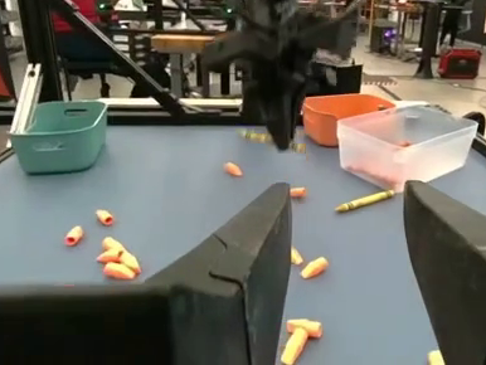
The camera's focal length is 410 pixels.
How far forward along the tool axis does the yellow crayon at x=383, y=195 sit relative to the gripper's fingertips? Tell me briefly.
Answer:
35.1 cm more.
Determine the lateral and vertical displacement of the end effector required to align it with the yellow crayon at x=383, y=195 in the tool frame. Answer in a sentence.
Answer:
The in-plane displacement from the gripper axis to the yellow crayon at x=383, y=195 amounts to 8.5 cm right and 18.9 cm down.
